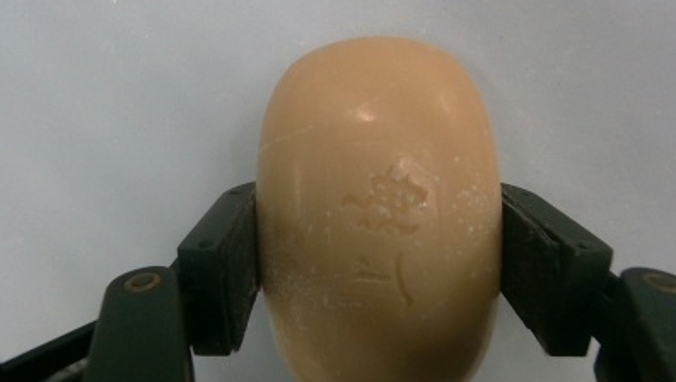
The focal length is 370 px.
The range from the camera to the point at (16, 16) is 0.125 metres.
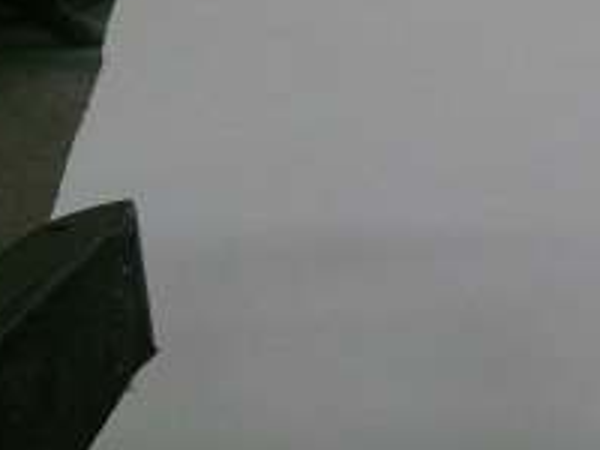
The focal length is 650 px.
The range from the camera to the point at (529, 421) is 0.154 metres.
